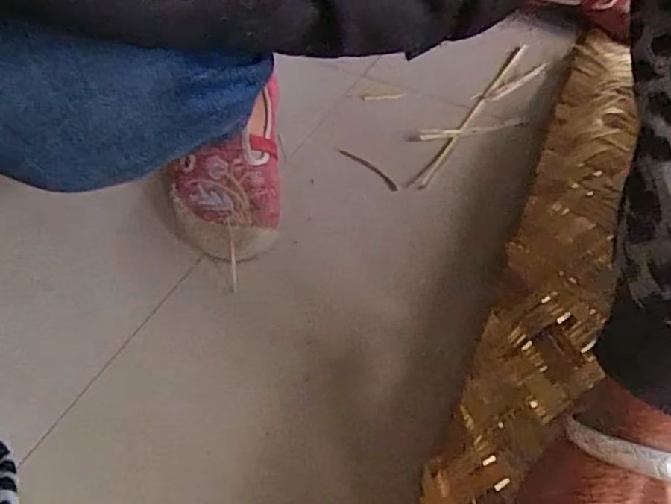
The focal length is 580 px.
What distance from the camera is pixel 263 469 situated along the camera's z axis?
39.7 cm

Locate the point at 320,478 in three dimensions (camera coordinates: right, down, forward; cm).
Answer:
(-1.0, 15.1, 39.0)

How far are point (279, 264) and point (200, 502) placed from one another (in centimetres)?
20.2

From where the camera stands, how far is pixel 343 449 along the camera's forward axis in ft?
1.313

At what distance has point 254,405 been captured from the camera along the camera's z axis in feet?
1.385

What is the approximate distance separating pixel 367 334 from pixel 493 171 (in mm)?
210

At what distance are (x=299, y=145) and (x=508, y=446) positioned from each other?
0.370m

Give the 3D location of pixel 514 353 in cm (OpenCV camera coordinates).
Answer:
(12.2, 6.9, 39.7)

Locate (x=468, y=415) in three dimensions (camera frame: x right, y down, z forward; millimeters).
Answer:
(88, 108, 387)

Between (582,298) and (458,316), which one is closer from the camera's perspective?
(582,298)

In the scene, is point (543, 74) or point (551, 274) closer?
point (551, 274)

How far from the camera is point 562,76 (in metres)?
0.650

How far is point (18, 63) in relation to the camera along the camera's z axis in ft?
0.592

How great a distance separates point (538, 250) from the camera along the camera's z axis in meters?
0.457

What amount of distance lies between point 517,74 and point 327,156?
24.7cm

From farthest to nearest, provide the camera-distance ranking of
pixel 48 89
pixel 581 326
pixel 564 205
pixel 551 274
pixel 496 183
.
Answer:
pixel 496 183
pixel 564 205
pixel 551 274
pixel 581 326
pixel 48 89

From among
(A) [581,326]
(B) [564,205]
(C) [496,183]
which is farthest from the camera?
(C) [496,183]

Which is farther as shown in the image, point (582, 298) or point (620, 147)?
point (620, 147)

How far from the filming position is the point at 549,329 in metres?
0.395

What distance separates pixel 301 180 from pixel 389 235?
4.19 inches

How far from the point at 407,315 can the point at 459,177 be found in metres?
0.164

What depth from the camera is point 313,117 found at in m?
0.637

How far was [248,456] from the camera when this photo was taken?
402 millimetres
